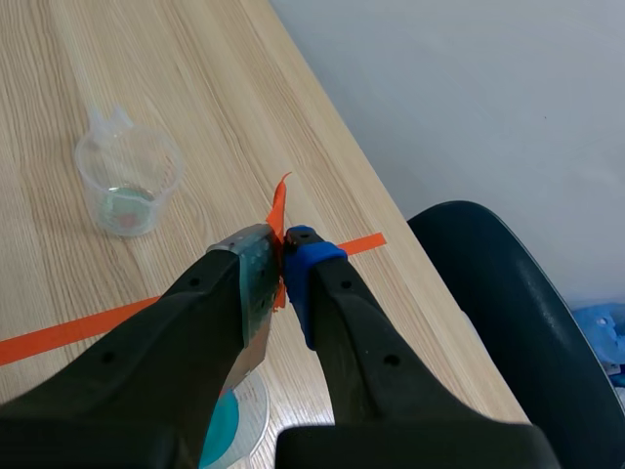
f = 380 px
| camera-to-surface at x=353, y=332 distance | 3 inches |
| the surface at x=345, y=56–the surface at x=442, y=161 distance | 17 inches |
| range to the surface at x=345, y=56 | 36 inches |
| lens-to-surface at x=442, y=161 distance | 45 inches |
